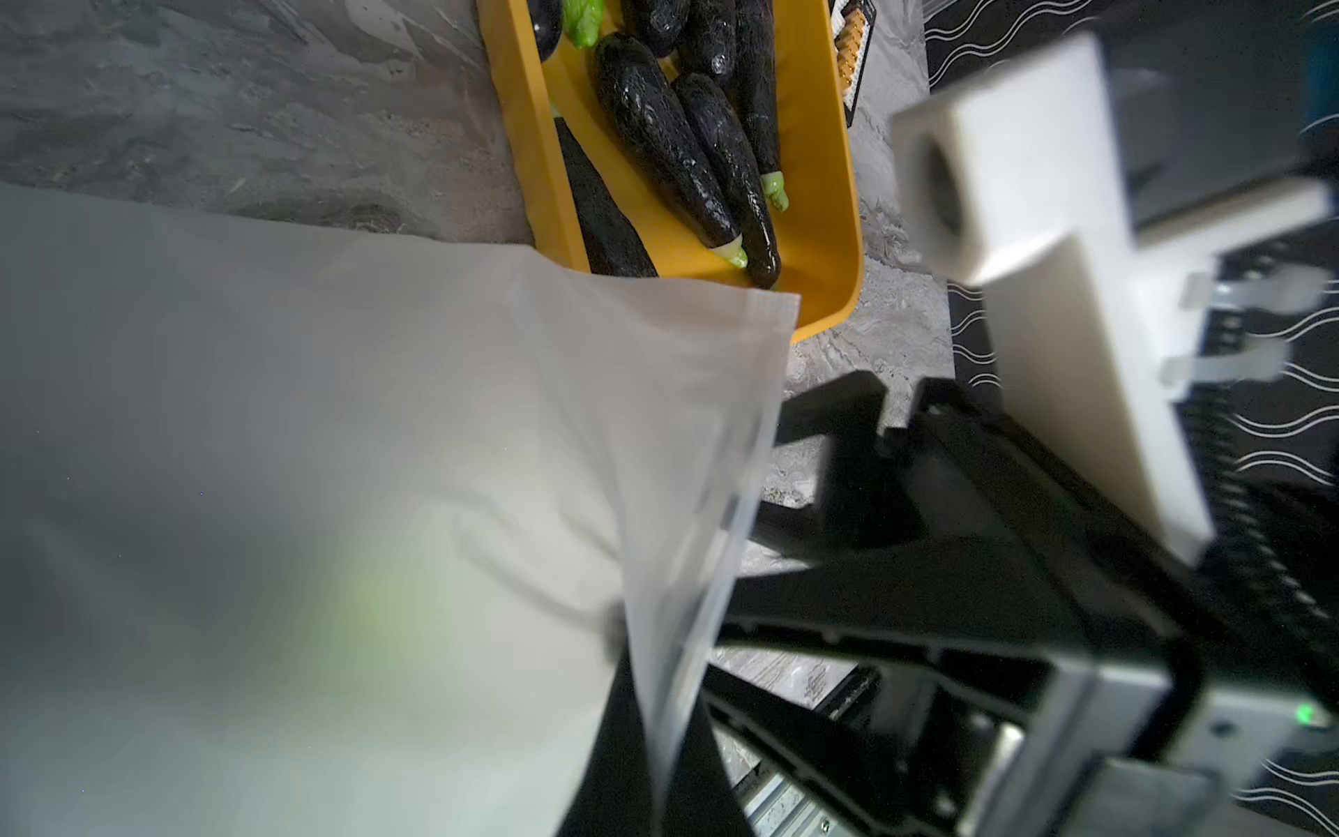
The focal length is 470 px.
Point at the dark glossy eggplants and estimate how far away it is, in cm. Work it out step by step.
Position in the image: (674, 146)
Edge pixels: (636, 163), (693, 133)
Apparent size = √((693 − 636)² + (163 − 133)²) = 64 px
Actual size ≈ 3.9 cm
Depth = focal length × actual size ÷ apparent size = 470 × 3.9 ÷ 64 = 28.6 cm
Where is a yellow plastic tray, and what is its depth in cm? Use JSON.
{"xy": [819, 182], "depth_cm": 35.4}
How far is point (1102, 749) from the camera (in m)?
0.08
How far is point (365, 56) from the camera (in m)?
0.22
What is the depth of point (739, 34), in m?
0.33
